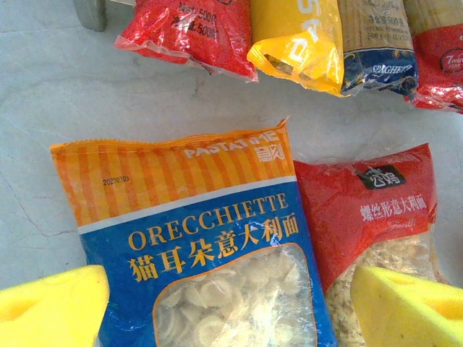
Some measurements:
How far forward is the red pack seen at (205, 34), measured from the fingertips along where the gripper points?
Still 120 mm.
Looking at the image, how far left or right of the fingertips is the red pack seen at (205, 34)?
It comes to 14 mm left.
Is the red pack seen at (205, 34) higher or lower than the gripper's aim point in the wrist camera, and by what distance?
You need 74 mm up.
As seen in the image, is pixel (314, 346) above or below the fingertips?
Pixel (314, 346) appears below the fingertips in the image.
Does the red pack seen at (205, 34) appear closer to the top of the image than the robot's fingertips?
Yes.
